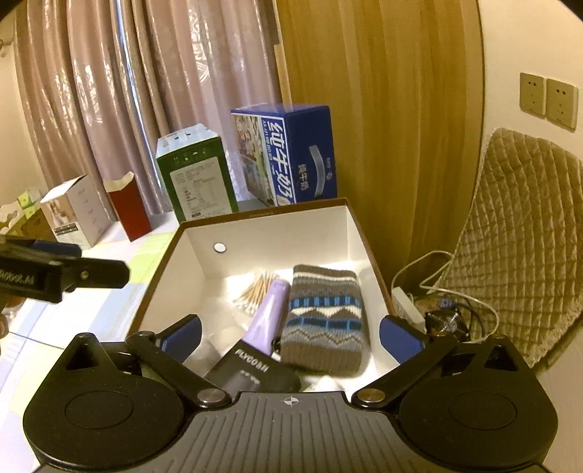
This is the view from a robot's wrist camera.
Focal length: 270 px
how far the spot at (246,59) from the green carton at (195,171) 1030 mm or so.
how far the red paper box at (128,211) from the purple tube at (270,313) 458 mm or so.
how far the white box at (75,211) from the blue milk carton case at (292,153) 584 mm or so.
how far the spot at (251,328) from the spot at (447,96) 663 mm or so.
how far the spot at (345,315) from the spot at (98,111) 1692 mm or so.
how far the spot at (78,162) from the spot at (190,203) 1471 mm or so.
